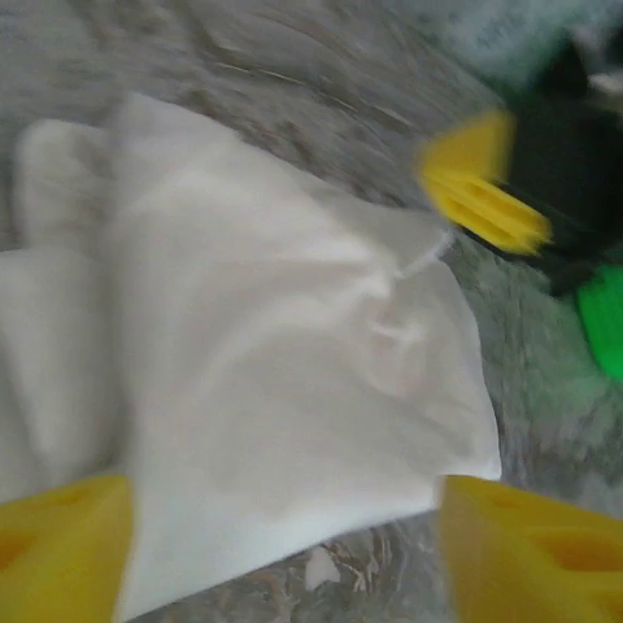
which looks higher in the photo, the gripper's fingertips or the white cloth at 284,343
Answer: the white cloth at 284,343
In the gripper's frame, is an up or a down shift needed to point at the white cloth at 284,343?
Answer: down
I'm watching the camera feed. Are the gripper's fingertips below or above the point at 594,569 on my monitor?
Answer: above
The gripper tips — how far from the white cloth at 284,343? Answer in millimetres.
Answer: 122
